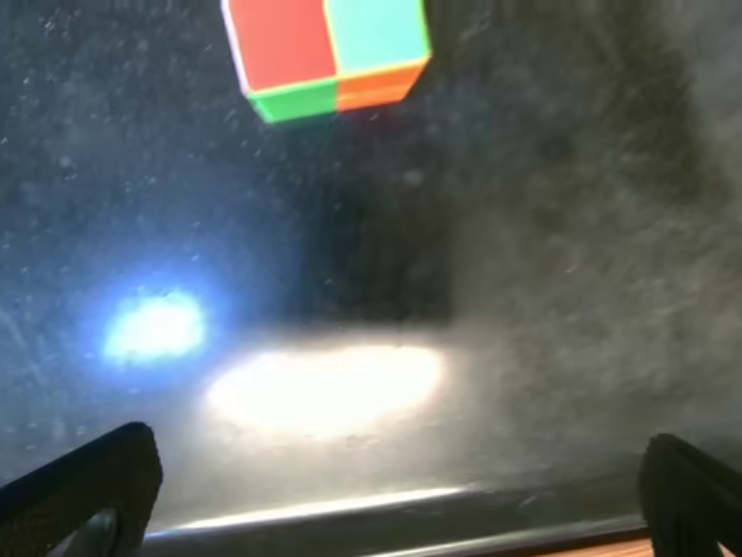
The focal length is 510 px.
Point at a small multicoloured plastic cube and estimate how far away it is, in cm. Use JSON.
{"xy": [331, 54], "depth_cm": 13.0}
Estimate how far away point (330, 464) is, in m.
0.197
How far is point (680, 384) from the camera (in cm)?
20.8
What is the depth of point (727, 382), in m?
0.210
